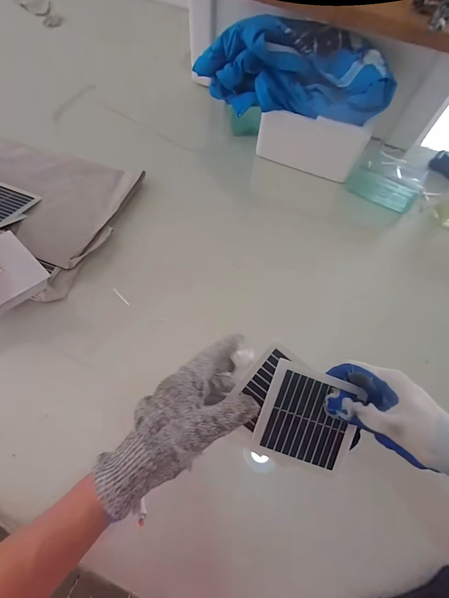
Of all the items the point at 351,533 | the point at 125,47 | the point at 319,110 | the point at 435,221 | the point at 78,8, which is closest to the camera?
the point at 351,533

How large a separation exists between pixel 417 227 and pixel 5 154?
2.672 ft

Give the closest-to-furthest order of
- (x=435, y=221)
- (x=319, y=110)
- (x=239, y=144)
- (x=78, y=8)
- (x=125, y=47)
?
1. (x=319, y=110)
2. (x=435, y=221)
3. (x=239, y=144)
4. (x=78, y=8)
5. (x=125, y=47)

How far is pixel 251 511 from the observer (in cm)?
43.3

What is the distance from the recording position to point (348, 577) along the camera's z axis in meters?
0.35

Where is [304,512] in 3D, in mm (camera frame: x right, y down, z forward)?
(118, 316, 409)

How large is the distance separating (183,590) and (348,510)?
10.06 inches

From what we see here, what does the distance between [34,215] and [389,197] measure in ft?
2.16

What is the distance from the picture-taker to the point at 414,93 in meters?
0.54

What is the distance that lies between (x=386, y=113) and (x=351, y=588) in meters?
0.81

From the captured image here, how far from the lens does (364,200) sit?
0.56 m

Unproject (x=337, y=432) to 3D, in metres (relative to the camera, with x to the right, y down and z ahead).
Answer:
(0.112, 0.132, 0.273)

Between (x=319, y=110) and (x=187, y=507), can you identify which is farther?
(x=319, y=110)

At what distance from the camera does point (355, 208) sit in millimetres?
568

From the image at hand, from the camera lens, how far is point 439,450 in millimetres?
216

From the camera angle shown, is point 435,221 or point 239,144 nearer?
point 435,221

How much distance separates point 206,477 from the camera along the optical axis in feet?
1.50

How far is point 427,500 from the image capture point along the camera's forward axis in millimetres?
322

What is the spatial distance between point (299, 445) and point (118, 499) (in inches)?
6.55

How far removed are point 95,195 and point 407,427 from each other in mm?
570

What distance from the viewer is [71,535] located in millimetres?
215

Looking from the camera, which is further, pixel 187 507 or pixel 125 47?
pixel 125 47

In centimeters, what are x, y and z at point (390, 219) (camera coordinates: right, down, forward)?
(33.2, -16.0, 55.4)
